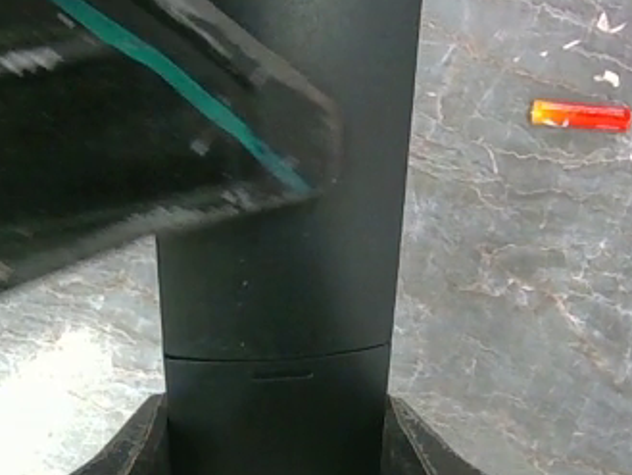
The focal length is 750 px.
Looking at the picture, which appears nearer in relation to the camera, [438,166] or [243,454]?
[243,454]

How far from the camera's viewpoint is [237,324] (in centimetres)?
11.4

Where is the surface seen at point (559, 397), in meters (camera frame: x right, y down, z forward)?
(0.107, 0.070, 0.326)

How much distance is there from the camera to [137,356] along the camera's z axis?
32.3 centimetres

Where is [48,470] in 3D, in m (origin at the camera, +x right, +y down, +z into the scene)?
(-0.117, 0.101, 0.315)

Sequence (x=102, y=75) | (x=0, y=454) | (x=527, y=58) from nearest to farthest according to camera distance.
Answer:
(x=102, y=75) → (x=0, y=454) → (x=527, y=58)

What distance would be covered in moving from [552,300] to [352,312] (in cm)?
23.6

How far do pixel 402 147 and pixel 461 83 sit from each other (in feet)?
0.80

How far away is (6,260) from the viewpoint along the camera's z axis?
0.289 feet

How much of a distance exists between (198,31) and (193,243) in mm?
33

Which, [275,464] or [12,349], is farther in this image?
[12,349]

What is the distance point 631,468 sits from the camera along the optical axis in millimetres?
323

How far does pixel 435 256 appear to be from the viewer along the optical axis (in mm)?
334

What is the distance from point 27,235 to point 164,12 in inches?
1.19

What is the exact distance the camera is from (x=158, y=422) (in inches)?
4.96

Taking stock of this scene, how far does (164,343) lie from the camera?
0.390 ft

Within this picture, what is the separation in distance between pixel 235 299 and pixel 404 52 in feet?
0.14

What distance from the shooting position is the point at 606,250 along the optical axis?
336 mm

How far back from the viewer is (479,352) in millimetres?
328

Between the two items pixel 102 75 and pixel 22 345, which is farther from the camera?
pixel 22 345

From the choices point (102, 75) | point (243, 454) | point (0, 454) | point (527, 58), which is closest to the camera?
point (102, 75)

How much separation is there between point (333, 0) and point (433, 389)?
0.25 meters

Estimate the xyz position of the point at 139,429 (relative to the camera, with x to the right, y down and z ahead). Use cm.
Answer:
(-2.9, 3.2, 12.0)
